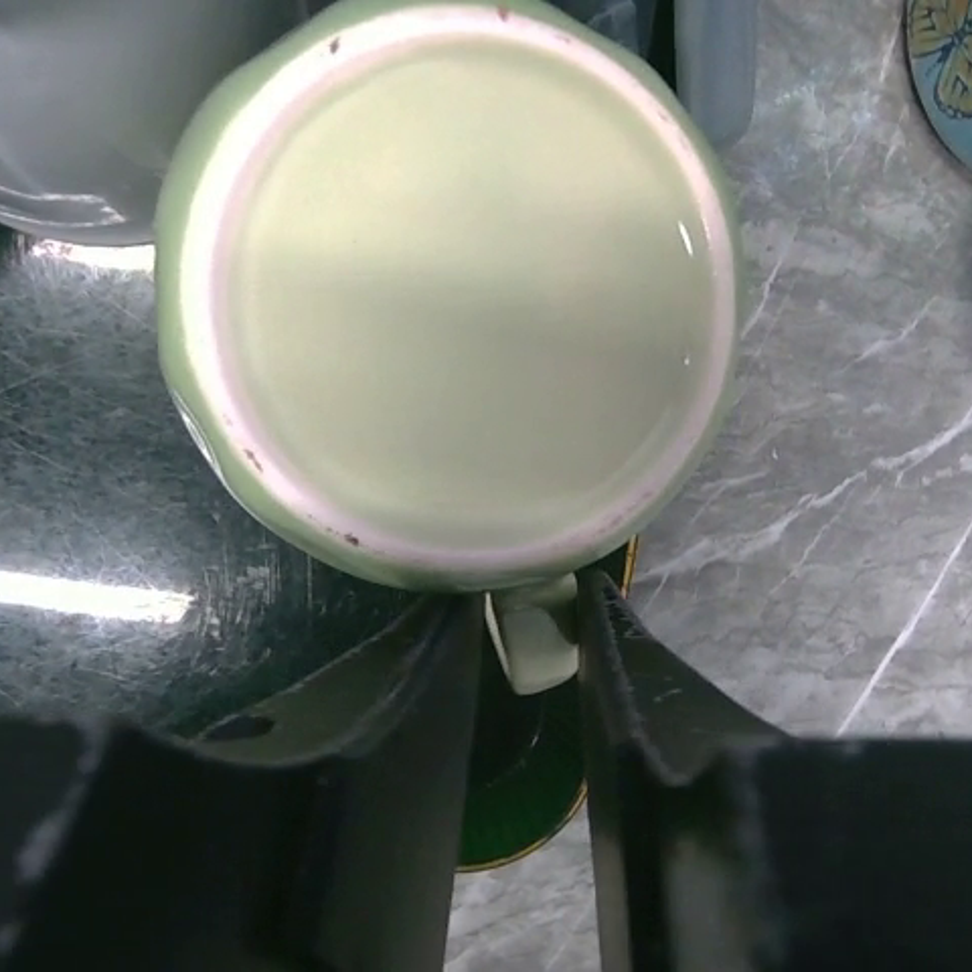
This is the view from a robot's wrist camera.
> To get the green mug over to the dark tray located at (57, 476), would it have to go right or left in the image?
left
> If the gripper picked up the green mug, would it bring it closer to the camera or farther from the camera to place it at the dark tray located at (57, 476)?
farther
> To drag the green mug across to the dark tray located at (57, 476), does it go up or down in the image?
down
